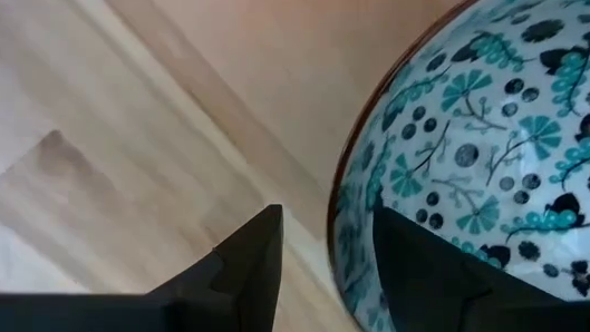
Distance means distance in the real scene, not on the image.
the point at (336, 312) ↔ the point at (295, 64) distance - 4.5 inches
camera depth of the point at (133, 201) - 5.5 inches
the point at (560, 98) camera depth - 5.2 inches
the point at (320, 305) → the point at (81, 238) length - 4.1 inches
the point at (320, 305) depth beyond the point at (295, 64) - 1.4 inches
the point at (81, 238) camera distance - 5.7 inches
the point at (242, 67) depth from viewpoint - 5.1 inches
